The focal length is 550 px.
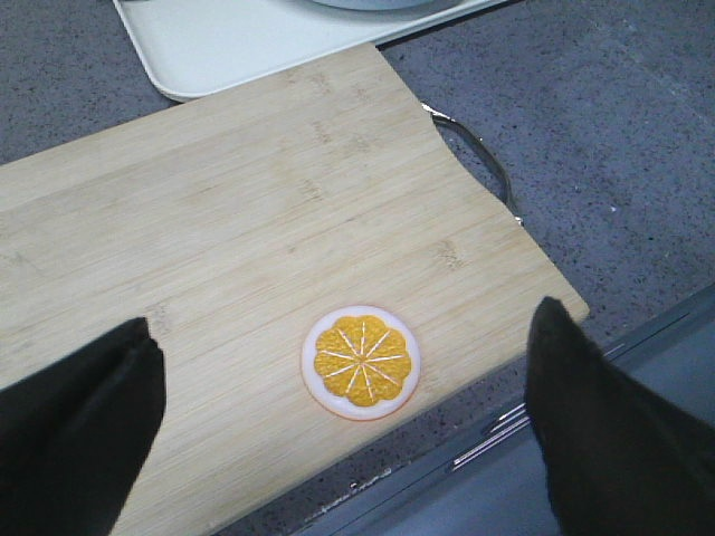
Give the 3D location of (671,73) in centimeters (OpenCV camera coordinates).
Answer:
(23.0, -12.5, 40.5)

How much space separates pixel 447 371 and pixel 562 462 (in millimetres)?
179

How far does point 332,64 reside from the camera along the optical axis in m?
0.380

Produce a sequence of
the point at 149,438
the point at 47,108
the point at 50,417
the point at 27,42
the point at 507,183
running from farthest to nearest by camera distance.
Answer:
the point at 27,42
the point at 47,108
the point at 507,183
the point at 149,438
the point at 50,417

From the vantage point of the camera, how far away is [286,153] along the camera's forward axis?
338mm

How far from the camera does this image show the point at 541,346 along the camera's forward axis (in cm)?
10.0

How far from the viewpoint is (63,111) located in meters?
0.372

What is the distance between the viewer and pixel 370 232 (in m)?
0.309

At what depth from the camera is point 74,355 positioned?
0.271 ft

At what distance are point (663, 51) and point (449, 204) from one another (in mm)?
235

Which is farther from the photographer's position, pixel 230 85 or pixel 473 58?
pixel 473 58

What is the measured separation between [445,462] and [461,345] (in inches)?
2.22

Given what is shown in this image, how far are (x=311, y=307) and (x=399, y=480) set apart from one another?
0.307 feet

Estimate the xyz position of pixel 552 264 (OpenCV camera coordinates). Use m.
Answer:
(0.106, 0.011, 0.301)

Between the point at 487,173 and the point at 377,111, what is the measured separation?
82 mm

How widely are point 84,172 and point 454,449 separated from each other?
0.258 meters

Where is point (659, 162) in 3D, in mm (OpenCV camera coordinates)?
(196, -53, 360)

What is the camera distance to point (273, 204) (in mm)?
318

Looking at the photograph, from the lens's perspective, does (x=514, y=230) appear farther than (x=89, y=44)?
No

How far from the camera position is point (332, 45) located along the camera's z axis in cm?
40.9

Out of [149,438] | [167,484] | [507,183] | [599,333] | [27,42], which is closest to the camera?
[149,438]

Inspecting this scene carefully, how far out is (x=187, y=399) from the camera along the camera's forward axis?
0.848 ft

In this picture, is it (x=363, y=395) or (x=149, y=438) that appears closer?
(x=149, y=438)
